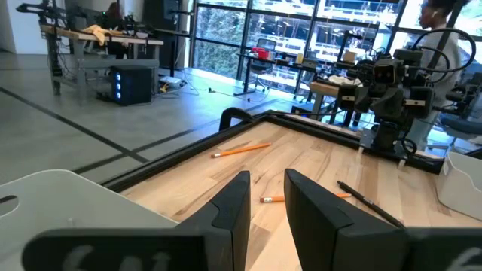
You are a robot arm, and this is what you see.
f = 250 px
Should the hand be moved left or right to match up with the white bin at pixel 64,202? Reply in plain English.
To grasp the white bin at pixel 64,202, the jaws have to slide left.
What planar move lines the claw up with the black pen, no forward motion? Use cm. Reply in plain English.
The horizontal and vertical correction to target the black pen is 18.9 centimeters right and 20.0 centimeters down.
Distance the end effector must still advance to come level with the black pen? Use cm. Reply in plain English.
Counting only the direction the gripper points, the black pen is ahead of the jaw tips by 32.9 centimeters.
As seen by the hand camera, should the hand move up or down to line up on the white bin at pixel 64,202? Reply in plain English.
In my own camera frame, to point at the white bin at pixel 64,202 I have to go down.
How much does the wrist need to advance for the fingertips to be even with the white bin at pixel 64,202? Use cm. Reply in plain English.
Looking down the gripper's axis, the fingertips are behind the white bin at pixel 64,202 by 13.1 centimeters.
